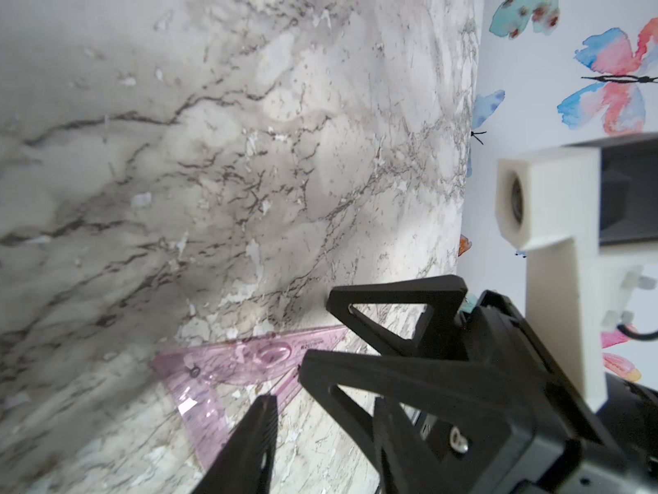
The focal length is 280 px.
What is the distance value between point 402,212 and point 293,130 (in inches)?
6.39

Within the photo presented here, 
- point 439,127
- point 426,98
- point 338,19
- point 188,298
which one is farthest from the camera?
point 439,127

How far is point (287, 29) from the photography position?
0.405 ft

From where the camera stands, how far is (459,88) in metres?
0.387

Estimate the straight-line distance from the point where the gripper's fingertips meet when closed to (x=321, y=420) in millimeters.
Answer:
116

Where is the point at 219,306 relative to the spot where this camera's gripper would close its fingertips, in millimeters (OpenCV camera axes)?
(-44, -29, 18)

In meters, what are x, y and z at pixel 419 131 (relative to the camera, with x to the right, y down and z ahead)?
(0.089, -0.107, 0.277)

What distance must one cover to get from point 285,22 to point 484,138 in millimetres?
508

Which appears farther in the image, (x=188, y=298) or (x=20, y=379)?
(x=188, y=298)

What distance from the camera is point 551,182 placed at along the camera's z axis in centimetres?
8.0

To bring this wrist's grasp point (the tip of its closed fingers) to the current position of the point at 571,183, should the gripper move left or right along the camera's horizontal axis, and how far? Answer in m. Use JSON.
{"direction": "right", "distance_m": 0.068}

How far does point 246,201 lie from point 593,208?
0.377 feet

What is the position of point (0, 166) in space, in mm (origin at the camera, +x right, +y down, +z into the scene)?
(-74, -17, 61)

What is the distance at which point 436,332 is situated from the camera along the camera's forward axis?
14.9 cm

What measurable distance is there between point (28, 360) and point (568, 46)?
658 mm

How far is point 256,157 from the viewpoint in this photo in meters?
0.119

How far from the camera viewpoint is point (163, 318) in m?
0.094

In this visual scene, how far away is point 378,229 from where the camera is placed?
0.230 m

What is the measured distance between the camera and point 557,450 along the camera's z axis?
3.25 inches

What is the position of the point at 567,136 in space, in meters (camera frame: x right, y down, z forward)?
(0.384, -0.167, 0.455)

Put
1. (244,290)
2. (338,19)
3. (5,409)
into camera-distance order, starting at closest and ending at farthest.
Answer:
(5,409), (244,290), (338,19)

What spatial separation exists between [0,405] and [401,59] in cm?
27.2

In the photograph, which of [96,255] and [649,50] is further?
[649,50]

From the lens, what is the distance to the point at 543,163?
79 mm

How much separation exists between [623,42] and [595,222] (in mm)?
546

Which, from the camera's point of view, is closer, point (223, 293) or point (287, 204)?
point (223, 293)

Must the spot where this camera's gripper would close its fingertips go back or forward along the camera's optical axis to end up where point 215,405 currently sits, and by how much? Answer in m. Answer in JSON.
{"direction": "forward", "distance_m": 0.023}
